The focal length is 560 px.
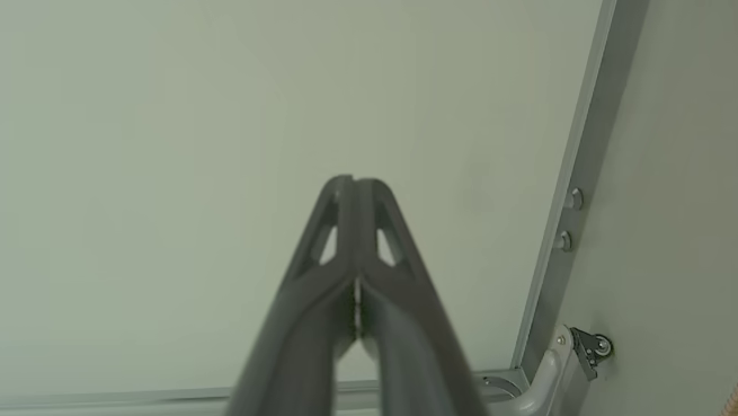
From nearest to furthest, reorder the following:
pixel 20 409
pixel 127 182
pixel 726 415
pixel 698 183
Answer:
pixel 726 415 < pixel 698 183 < pixel 127 182 < pixel 20 409

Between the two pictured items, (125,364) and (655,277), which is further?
(125,364)

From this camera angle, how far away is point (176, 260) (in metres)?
0.840

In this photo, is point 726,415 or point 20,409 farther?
point 20,409

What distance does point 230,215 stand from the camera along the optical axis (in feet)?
2.646

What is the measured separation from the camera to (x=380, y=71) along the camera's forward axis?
705mm

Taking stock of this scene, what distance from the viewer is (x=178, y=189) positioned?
77.2cm

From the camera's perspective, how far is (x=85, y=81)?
2.187 feet

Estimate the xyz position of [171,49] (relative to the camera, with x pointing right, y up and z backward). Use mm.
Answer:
(-244, 196, -659)

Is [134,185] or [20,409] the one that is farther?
[20,409]

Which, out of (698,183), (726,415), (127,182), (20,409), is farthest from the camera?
(20,409)

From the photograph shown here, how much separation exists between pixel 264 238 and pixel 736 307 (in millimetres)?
590

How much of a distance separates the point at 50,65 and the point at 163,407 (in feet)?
1.860

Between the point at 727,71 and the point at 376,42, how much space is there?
15.29 inches

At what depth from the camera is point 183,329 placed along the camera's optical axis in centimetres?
91.7

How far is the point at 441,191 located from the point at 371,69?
0.220 metres

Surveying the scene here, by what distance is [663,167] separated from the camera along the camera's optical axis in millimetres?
711

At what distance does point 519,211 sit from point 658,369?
0.881 ft

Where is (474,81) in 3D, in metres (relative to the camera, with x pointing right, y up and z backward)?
(0.141, 0.167, -0.728)

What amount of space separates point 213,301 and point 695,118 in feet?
2.352

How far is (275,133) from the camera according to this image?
0.741m

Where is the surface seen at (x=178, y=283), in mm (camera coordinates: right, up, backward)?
(-295, -118, -863)

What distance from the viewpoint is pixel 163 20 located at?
0.639 meters
